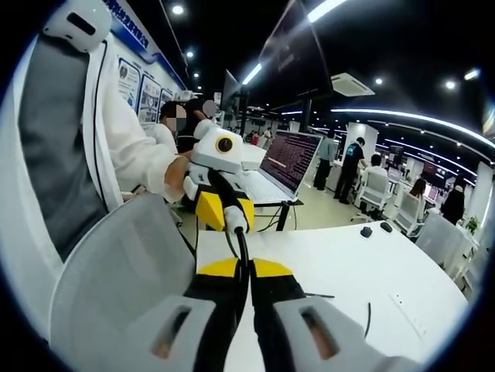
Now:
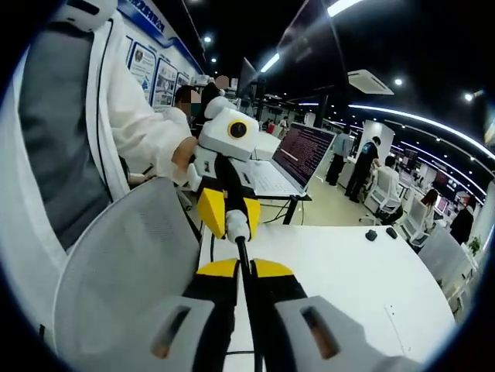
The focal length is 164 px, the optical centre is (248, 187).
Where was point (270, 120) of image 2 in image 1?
[254, 132]
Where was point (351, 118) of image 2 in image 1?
[334, 122]
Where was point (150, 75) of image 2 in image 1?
[134, 92]
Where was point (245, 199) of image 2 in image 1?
[239, 199]
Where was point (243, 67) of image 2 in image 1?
[226, 80]
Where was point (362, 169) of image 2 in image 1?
[349, 171]
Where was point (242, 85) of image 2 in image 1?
[225, 97]
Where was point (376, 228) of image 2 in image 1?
[370, 224]
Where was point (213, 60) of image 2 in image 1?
[196, 75]
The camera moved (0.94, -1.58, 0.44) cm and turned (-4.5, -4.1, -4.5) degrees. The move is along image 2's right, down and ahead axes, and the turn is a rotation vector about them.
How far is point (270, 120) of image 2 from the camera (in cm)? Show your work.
Match in image 1: (254, 132)
Lens distortion: small
Without the rotation = (254, 132) rotated by (4.5, 4.1, 4.5) degrees = (271, 118)
Parallax in y = 118 - 120 = -2 px, too small to triangulate
Depth by eye ≈ 462.8 cm
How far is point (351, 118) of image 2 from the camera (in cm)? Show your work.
Match in image 1: (334, 122)
Lens distortion: too large to triangulate
Depth by eye ≈ 458.4 cm
